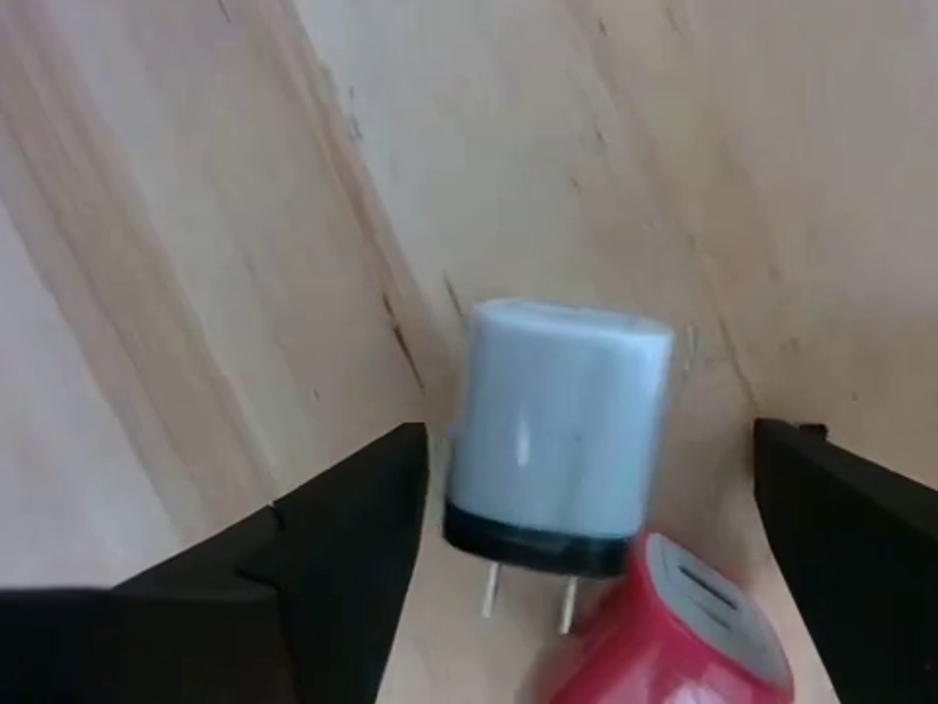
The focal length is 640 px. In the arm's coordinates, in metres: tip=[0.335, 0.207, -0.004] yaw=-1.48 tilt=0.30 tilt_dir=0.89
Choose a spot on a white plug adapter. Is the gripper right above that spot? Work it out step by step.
White plug adapter: pixel (557, 460)
Going straight down, the gripper lands at: (608, 454)
Offset right in the image ≈ -0.006 m
Offset up in the image ≈ 0.006 m
Image right, in the arm's axes = (cos(yaw), sin(yaw)) = (cos(-1.48), sin(-1.48)) = (0.091, -0.996)
Image up, in the arm's axes = (-sin(yaw), cos(yaw)) = (0.996, 0.091)
Move = offset right · image right + offset up · image up = -0.006 · (0.091, -0.996) + 0.006 · (0.996, 0.091) = (0.005, 0.007) m
Goal = tip + move = (0.335, 0.207) + (0.005, 0.007) = (0.340, 0.214) m
Length of the move = √(0.005² + 0.007²) = 0.009 m
Lined up (within 0.02 m)? 0.009 < 0.02, so yes
